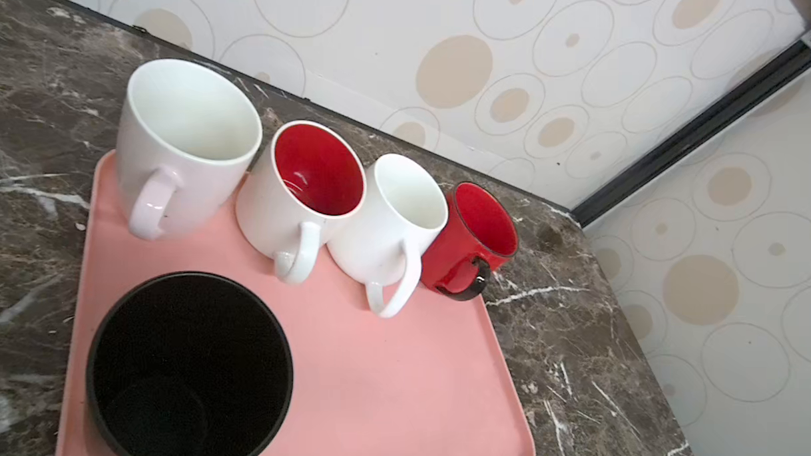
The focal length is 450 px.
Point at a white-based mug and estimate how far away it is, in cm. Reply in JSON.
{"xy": [190, 133], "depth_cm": 31.9}
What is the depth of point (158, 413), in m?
0.265
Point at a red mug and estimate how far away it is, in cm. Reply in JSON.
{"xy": [474, 244], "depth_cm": 41.6}
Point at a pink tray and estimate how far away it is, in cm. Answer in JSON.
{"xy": [403, 433], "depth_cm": 36.2}
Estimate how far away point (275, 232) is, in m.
0.346
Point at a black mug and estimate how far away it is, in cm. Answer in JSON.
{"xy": [190, 369], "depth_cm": 27.0}
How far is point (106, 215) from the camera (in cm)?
31.5
